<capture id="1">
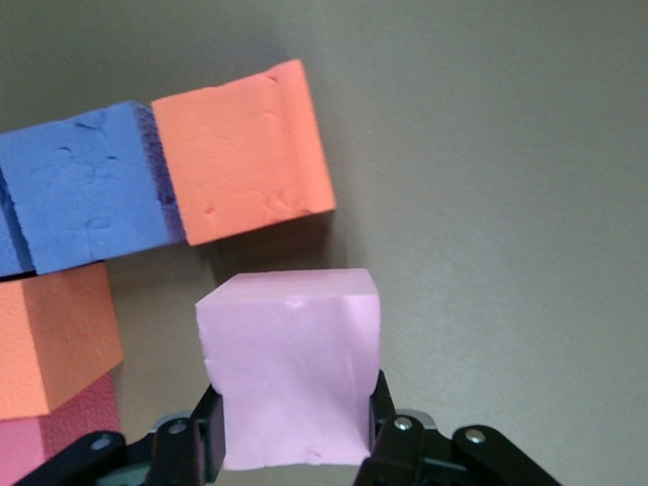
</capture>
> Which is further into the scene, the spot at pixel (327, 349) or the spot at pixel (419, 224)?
the spot at pixel (419, 224)
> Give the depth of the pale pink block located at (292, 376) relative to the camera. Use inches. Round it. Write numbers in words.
five inches
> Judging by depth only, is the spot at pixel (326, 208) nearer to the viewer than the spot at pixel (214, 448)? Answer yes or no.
no
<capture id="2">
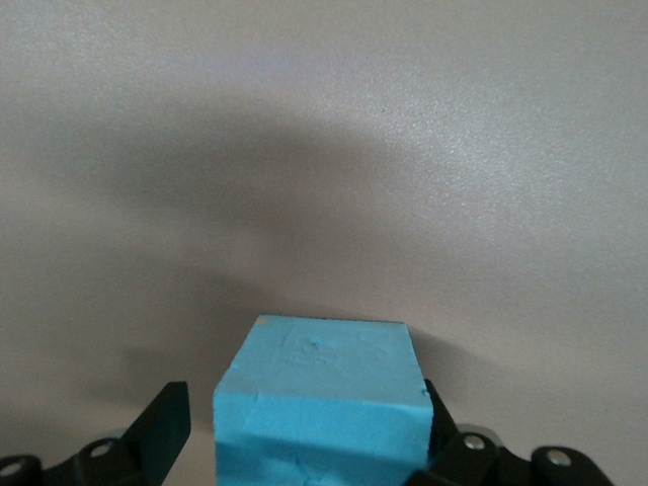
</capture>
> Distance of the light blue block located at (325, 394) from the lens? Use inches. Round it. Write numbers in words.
four inches
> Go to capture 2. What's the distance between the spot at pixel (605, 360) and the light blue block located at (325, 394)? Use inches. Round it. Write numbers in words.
five inches
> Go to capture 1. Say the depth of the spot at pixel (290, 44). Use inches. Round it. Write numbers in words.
eight inches
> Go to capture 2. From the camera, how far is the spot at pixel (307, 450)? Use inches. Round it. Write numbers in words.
four inches
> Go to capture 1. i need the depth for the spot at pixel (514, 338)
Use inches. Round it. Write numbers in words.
nine inches
